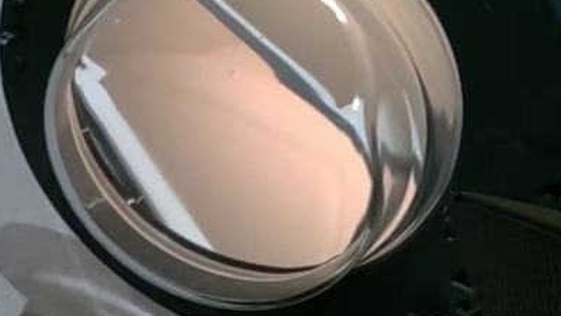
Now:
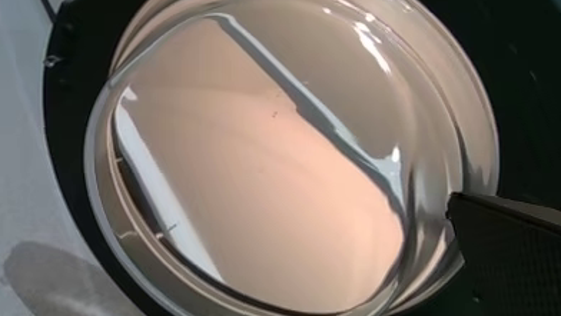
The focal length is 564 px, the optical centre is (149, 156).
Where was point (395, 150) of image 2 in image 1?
[356, 99]
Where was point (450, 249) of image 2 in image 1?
[420, 190]
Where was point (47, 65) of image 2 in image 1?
[1, 42]
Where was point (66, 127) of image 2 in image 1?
[26, 103]
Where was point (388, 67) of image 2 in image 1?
[345, 17]
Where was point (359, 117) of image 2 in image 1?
[320, 68]
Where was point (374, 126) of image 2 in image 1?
[336, 76]
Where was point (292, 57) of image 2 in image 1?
[248, 12]
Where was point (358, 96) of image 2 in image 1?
[317, 46]
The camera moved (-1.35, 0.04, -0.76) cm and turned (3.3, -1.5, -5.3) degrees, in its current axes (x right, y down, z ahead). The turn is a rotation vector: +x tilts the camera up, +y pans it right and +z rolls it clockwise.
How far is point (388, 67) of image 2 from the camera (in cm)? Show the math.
Match in image 1: (345, 17)
Lens distortion: small
Without the rotation = (345, 17) rotated by (-3.3, 1.5, 5.3) degrees = (370, 69)
Shift in x = 370 - 388 = -18 px
Pixels from centre = 370 - 149 = 221 px
Depth = (focal length * move right - pixels from centre * move ahead) / shift = (564 * (-1.35) - 221 * (-0.76)) / (-18) = (-761.4 - (-167.96)) / (-18) = -593.44 / (-18) = 33.0 cm
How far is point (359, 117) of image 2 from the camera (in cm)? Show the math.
Match in image 1: (320, 68)
Lens distortion: small
Without the rotation = (320, 68) rotated by (-3.3, 1.5, 5.3) degrees = (341, 117)
Shift in x = 341 - 359 = -18 px
Pixels from centre = 341 - 149 = 192 px
Depth = (focal length * move right - pixels from centre * move ahead) / shift = (564 * (-1.35) - 192 * (-0.76)) / (-18) = (-761.4 - (-145.92)) / (-18) = -615.48 / (-18) = 34.2 cm
